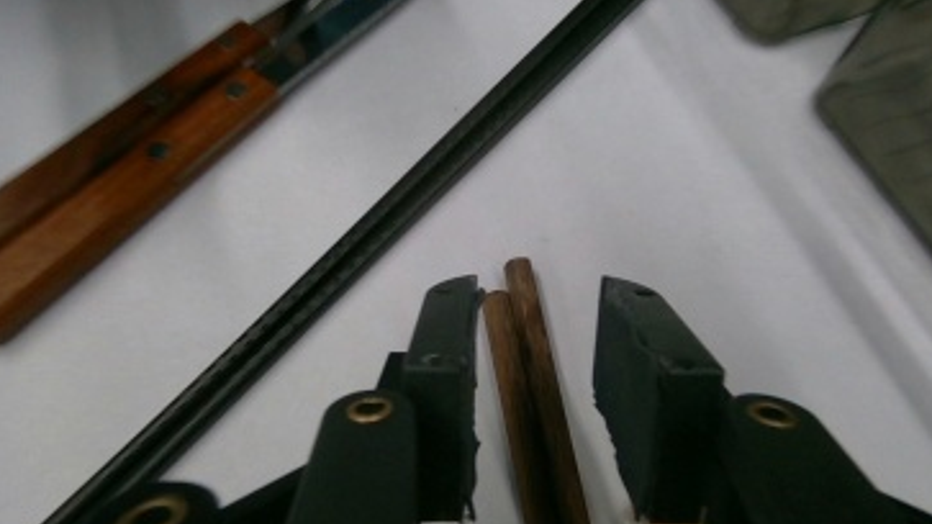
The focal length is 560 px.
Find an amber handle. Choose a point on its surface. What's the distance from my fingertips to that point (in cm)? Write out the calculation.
Where the fingertips would meet: pixel (526, 312), depth ≈ 11.2 cm
Amber handle: pixel (26, 273), depth ≈ 13.1 cm
Forward = object depth - fingertip depth = 13.1 - 11.2 = 1.9 cm
Right of the fingertips ≈ -11.7 cm
Down from the fingertips ≈ -0.8 cm
Straight-line distance = √(forward² + right² + down²) = √(1.9² + (-11.7)² + (-0.8)²) = 11.9 cm
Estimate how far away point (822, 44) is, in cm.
17.9
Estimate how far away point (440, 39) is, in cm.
18.0
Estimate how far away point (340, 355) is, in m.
0.13
